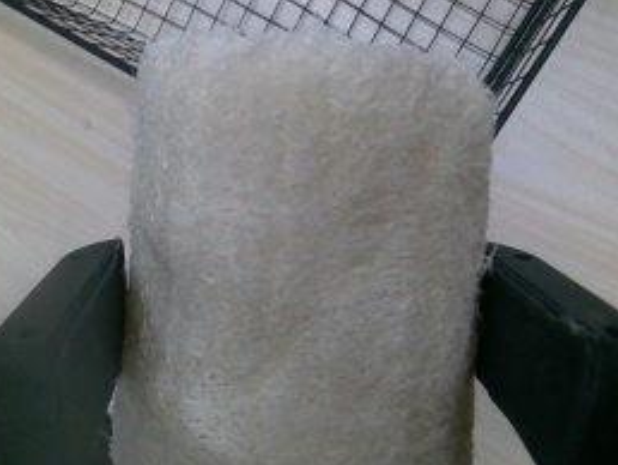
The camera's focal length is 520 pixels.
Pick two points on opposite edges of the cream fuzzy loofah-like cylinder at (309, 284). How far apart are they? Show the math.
Physical span ≈ 5.1 cm
Edges: (129, 273), (476, 295)
Span in pixels = √((476 - 129)² + (295 - 273)²) = 348 px
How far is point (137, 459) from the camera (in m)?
0.077
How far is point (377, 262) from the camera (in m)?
0.067
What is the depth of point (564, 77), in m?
0.233
